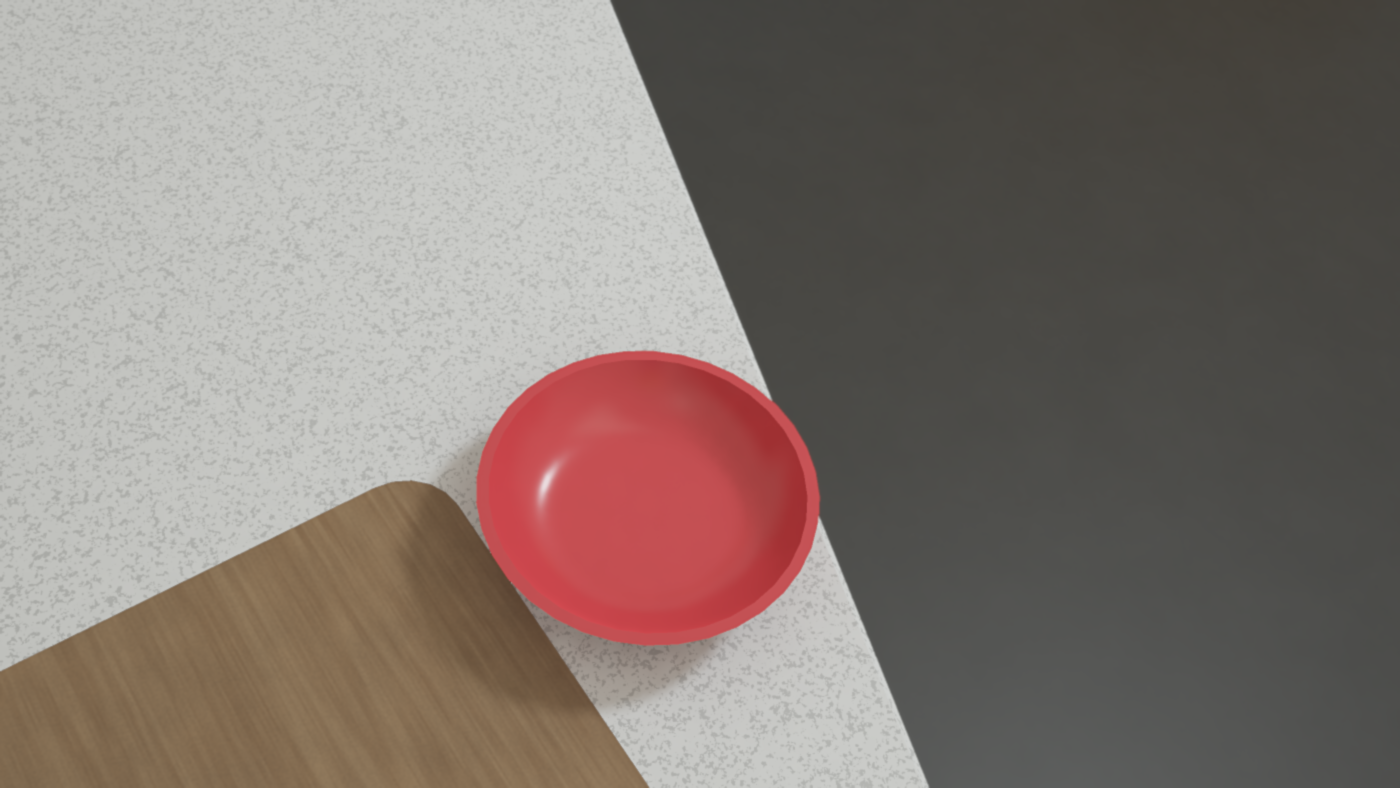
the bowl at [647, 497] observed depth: 33.9 centimetres
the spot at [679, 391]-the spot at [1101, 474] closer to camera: The spot at [679, 391]
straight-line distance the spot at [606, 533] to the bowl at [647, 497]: 1.5 centimetres
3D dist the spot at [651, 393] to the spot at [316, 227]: 11.6 centimetres
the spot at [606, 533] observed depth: 33.1 centimetres
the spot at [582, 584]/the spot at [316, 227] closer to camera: The spot at [582, 584]
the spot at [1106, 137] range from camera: 144.0 centimetres
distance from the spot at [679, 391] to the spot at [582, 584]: 5.9 centimetres
